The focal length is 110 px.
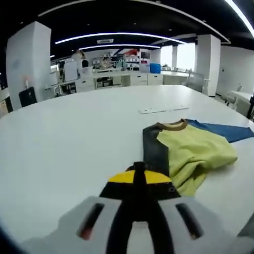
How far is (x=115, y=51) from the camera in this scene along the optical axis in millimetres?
5466

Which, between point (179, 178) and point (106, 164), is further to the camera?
point (106, 164)

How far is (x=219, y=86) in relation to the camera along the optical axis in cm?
338.4

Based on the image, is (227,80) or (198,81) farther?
(227,80)

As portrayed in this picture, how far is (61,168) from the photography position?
0.26m

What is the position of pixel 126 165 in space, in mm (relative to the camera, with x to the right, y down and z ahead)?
(-2, 98, 271)

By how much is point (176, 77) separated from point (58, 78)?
2948 millimetres

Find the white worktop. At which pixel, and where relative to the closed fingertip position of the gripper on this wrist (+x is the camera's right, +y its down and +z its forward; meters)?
[70, 143], offset (-0.206, 0.008, 0.224)

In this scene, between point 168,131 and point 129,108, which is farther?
point 129,108

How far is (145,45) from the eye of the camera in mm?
5320

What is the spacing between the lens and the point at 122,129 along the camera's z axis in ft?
1.35

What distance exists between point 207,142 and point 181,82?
303.2 cm

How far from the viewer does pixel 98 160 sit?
28.7cm

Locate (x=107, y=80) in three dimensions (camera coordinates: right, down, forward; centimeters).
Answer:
(-88.6, -205.1, 459.0)

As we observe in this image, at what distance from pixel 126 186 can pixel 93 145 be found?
28.4 centimetres

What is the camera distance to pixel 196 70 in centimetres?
343.2

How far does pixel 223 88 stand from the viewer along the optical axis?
3167 mm

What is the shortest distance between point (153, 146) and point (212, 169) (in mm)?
188
